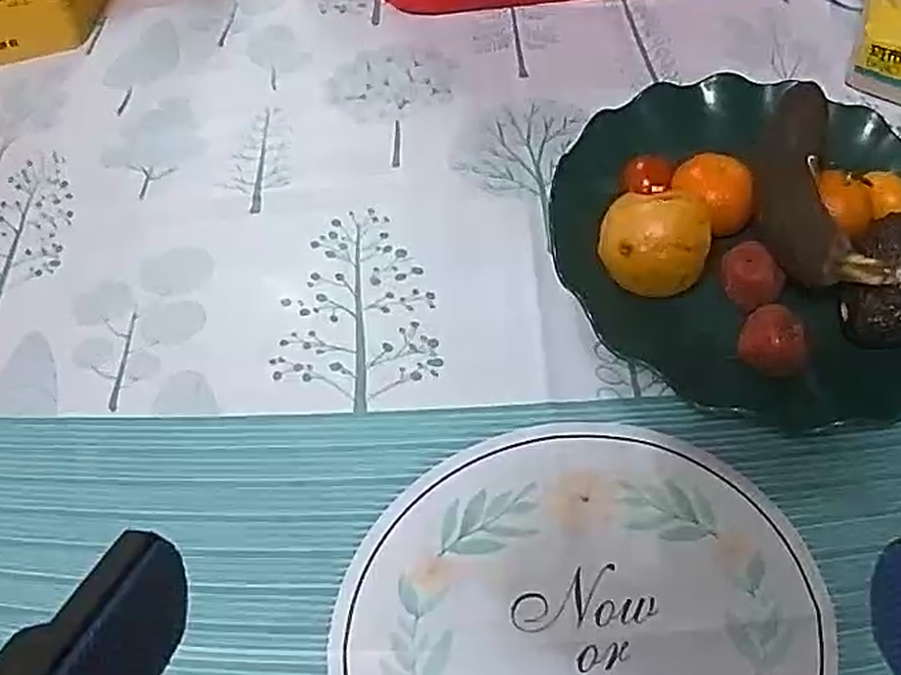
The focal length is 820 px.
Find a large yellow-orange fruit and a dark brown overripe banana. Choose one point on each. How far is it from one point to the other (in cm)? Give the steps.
Large yellow-orange fruit: pixel (655, 242), depth ≈ 36.9 cm
Dark brown overripe banana: pixel (799, 193), depth ≈ 36.9 cm
Offset in the image plane ≈ 7.4 cm
Depth offset = 36.9 - 36.9 = 0.0 cm
Straight-line distance = √(offset in the image plane² + depth offset²) = √(7.4² + 0.0²) = 7.4 cm
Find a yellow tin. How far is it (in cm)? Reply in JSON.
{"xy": [5, 13], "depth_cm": 52.8}
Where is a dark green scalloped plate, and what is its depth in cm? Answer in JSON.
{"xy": [859, 393], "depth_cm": 35.8}
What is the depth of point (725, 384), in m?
0.362
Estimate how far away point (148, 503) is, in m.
0.338
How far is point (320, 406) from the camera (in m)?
0.370
